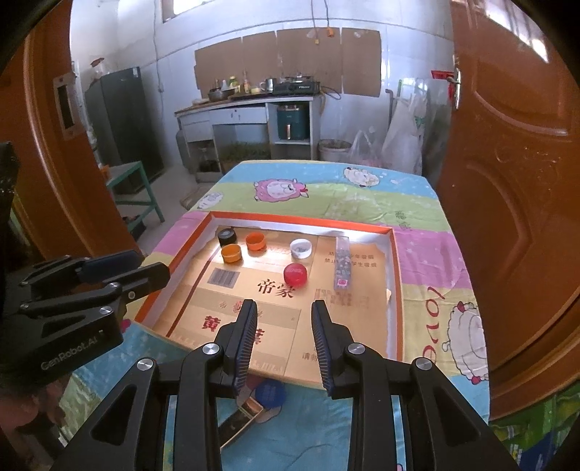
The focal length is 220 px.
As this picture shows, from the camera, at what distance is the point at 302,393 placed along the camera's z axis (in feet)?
0.61

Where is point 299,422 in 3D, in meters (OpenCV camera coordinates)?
(0.013, 0.163, 0.163)

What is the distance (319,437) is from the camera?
0.490ft

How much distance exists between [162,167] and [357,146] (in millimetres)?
2461

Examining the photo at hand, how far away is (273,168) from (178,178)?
212.4cm

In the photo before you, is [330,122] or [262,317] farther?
[330,122]

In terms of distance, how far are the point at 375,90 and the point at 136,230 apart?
227.7 cm

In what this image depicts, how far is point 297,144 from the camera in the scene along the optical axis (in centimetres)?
158.6

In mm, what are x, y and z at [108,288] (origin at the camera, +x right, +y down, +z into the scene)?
(-98, 22, 94)

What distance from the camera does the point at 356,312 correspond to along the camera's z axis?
245 millimetres

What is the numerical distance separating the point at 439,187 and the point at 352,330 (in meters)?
0.96

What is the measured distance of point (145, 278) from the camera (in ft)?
0.41

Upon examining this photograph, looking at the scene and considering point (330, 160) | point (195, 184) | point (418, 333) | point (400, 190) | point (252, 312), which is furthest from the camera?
point (195, 184)

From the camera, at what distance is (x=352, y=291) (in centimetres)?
26.6

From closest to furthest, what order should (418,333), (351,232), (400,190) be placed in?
1. (418,333)
2. (351,232)
3. (400,190)

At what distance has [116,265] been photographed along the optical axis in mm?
142

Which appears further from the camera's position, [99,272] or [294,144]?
[294,144]

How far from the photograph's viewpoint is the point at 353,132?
5.656 ft

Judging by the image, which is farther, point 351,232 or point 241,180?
point 241,180

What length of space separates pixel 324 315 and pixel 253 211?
1.121 ft

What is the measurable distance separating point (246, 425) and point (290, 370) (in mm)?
74

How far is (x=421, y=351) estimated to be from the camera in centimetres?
19.8

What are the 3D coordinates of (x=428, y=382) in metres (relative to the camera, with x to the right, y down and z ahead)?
(0.047, 0.045, 0.053)
